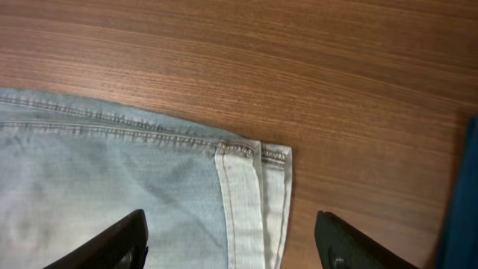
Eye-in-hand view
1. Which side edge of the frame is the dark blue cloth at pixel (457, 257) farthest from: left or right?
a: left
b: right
a
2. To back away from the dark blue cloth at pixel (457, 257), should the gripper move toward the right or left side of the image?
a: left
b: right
a
